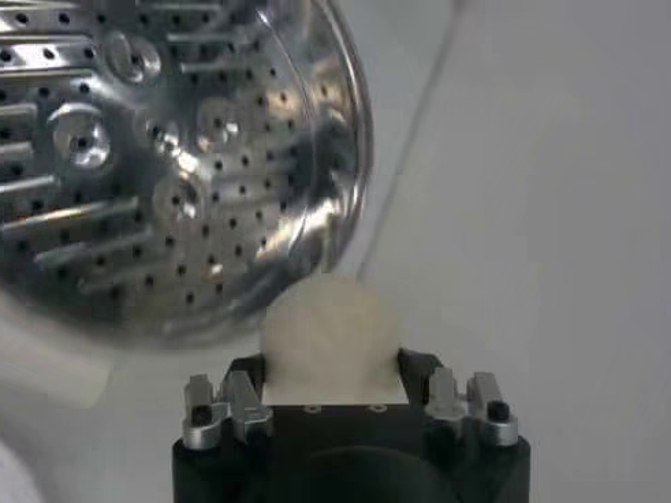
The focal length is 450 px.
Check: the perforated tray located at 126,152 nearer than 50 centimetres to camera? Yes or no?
yes
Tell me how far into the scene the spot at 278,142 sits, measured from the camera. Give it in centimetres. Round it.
38
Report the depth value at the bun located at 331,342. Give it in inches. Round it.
9
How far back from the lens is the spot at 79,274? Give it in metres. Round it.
0.29
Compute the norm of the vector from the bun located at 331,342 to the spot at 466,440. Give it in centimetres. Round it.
9
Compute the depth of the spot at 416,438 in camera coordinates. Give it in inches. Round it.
6
